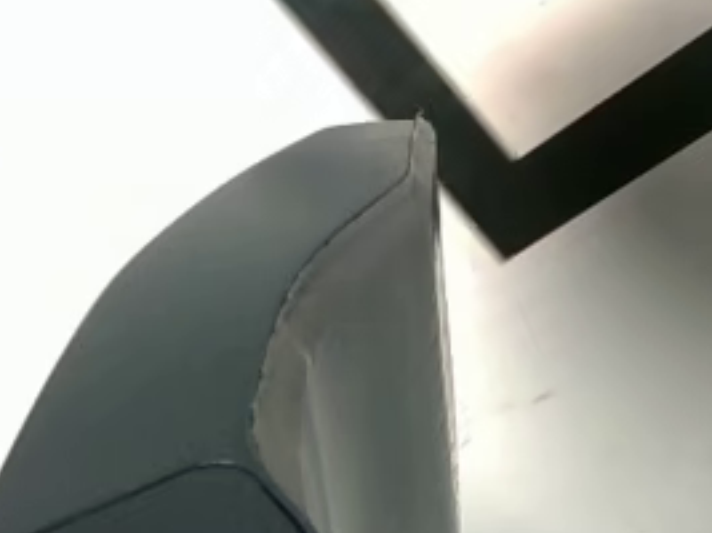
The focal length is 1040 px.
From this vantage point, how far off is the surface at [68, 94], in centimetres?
23.9 centimetres
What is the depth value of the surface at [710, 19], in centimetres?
19.7 centimetres
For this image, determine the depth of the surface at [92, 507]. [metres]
0.074 metres
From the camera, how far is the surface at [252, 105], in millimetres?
230 millimetres
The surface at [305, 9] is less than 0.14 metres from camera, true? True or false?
false
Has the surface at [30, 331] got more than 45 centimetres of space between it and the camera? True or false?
false
